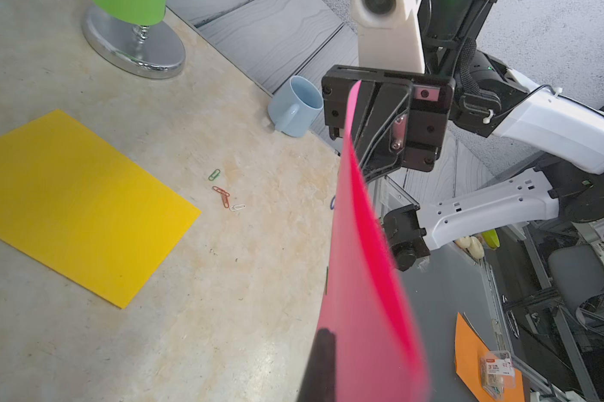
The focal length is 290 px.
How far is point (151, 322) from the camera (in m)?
0.311
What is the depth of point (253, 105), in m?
0.611
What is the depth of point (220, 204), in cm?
44.0
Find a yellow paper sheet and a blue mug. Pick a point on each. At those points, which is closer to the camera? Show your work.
Yellow paper sheet: pixel (45, 185), depth ≈ 31.3 cm
Blue mug: pixel (295, 106), depth ≈ 57.9 cm
Comparison: 31.3 < 57.9
Closer: yellow paper sheet
